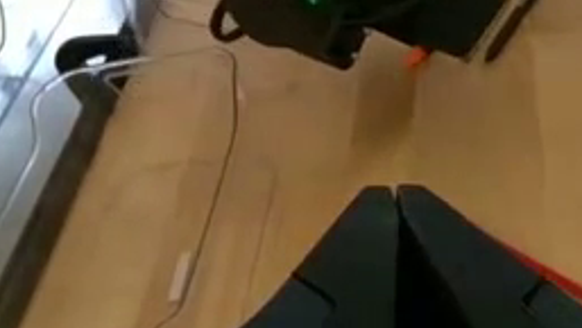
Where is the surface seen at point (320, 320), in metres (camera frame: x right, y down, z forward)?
(0.003, 0.014, 0.067)

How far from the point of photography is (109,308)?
545 millimetres

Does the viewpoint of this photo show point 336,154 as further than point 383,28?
Yes

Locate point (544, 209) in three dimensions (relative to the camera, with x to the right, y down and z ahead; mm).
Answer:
(164, 29, 469)

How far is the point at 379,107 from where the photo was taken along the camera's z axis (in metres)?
0.582

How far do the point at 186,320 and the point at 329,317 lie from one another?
1.517 ft

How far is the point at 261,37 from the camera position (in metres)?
0.459

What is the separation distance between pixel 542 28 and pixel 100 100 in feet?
1.335

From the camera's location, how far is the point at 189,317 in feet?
1.690

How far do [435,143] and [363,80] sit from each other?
0.101 m

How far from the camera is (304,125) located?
59.9 centimetres

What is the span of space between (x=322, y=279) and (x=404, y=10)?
17.62 inches

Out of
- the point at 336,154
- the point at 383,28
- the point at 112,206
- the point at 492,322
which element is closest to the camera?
the point at 492,322

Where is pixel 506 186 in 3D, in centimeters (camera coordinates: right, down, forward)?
(14.6, 1.5, 49.2)

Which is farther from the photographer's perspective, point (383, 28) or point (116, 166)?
point (116, 166)

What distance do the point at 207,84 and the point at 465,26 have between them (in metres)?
0.281

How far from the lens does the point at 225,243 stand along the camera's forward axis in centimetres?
54.7

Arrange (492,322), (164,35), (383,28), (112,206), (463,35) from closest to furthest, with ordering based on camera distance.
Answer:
(492,322)
(463,35)
(383,28)
(112,206)
(164,35)

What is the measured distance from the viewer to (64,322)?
552 millimetres

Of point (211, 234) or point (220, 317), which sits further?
point (211, 234)

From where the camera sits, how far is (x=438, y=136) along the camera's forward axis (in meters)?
0.541

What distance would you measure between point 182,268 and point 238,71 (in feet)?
0.686

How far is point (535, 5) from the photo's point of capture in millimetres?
596
